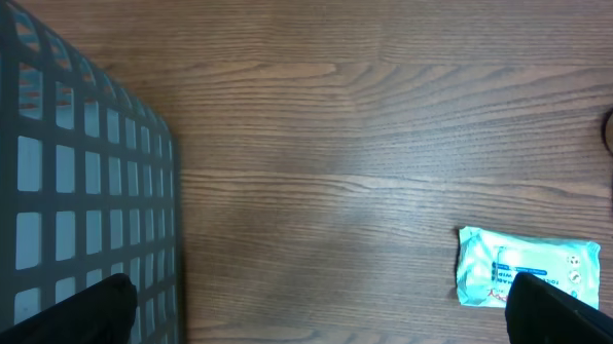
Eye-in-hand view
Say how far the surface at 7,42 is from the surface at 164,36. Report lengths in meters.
0.257 m
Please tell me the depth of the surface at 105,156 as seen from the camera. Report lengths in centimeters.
22.0 cm
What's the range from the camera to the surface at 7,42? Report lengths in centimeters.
15.4 cm
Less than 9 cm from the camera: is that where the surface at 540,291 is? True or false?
true
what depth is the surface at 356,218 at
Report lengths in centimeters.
34.9 cm
